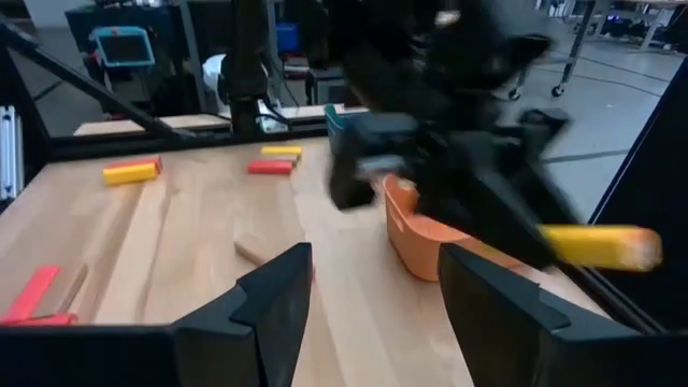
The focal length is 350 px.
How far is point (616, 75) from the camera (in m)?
4.201
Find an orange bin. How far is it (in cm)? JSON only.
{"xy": [416, 232], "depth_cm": 36.5}
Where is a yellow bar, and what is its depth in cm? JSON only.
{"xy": [140, 172], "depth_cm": 56.7}
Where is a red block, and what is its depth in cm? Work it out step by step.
Location: (261, 167)
Endpoints: (248, 167), (292, 167)
Apparent span = 292 − 248 = 44 px
Actual span ≈ 7.7 cm
Depth = focal length × actual span / apparent span = 350 × 7.7 / 44 = 61.2 cm
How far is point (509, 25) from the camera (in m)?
0.183
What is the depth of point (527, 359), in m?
0.064
